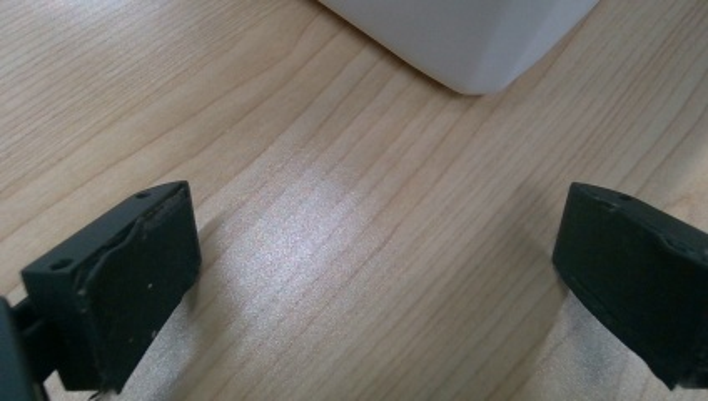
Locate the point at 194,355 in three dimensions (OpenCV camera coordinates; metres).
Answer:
(-0.039, 0.038, 0.089)

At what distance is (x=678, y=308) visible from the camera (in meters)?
0.059

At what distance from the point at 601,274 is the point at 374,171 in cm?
6.2

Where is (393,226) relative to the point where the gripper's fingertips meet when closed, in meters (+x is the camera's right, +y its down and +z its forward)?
(0.001, 0.001, -0.010)

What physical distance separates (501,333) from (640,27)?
0.422 ft

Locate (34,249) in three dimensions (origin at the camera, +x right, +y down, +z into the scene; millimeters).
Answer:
(-86, 14, 97)

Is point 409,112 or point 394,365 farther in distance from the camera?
point 409,112

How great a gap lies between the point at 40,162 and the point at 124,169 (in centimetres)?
2.5

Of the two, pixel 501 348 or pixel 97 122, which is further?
pixel 97 122

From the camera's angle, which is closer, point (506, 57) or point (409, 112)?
point (506, 57)

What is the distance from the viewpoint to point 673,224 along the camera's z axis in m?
0.065

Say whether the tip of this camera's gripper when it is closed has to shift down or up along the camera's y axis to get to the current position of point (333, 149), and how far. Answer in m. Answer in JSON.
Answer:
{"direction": "up", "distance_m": 0.022}

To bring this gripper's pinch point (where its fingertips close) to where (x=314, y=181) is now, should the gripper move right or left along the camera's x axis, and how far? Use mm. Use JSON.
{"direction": "left", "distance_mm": 22}

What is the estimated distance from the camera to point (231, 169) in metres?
0.108

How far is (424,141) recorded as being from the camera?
0.372 feet

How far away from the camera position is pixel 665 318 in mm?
61

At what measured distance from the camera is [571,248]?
0.269 ft

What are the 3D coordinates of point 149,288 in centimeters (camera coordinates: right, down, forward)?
(-3.9, 1.7, 6.8)

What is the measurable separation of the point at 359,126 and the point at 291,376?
7.4cm

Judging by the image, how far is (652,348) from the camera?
0.064 metres

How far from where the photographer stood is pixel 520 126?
11.6cm

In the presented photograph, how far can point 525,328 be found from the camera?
93 mm

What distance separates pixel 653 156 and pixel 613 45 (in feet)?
0.151

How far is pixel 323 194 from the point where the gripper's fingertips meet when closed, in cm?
2.2

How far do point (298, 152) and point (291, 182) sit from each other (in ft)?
0.034
